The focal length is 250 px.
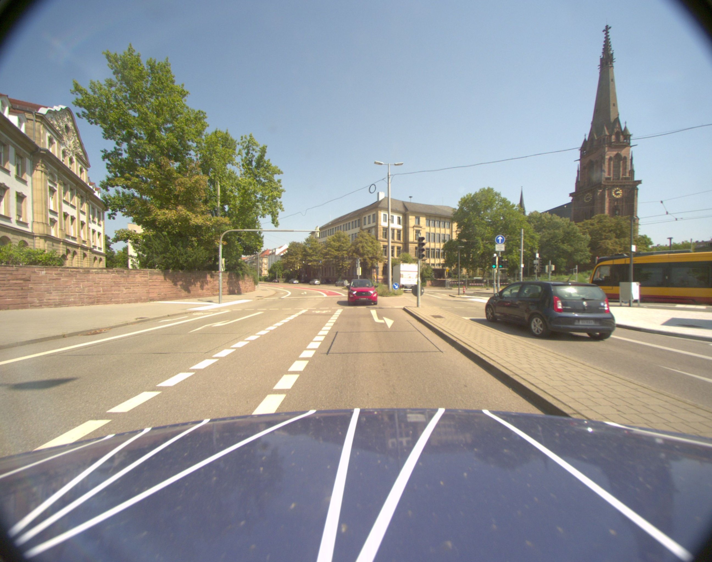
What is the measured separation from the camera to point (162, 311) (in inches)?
535

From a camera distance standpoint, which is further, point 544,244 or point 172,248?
point 544,244

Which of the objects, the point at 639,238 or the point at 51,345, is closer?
the point at 51,345

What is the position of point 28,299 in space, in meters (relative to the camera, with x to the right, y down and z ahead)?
(-16.77, 0.81, 12.76)

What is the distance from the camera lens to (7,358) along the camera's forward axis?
5925mm

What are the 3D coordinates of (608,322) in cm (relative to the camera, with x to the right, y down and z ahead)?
(514, 80, 512)

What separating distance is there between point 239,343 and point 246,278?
81.5 ft

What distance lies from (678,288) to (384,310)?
18.6 metres

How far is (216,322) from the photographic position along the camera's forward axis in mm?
10550

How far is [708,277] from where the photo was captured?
1463 cm

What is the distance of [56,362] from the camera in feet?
18.2

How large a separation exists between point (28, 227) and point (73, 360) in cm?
3480

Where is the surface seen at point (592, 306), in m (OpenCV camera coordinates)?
(5.73, 0.54, 6.10)

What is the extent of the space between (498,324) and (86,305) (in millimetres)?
21348

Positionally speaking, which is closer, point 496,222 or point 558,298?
point 558,298

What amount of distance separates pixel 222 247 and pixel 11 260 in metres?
10.7

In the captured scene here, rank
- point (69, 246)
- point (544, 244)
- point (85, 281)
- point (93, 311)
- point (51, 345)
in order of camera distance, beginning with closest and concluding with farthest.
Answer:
point (51, 345) → point (93, 311) → point (85, 281) → point (69, 246) → point (544, 244)

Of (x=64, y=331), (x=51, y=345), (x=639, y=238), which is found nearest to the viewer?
(x=51, y=345)

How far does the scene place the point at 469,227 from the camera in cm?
5367

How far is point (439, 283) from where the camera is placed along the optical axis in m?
56.3

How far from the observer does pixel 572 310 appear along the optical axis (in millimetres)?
5295

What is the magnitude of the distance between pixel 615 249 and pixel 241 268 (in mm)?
81350

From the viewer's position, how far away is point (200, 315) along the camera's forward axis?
12637 mm
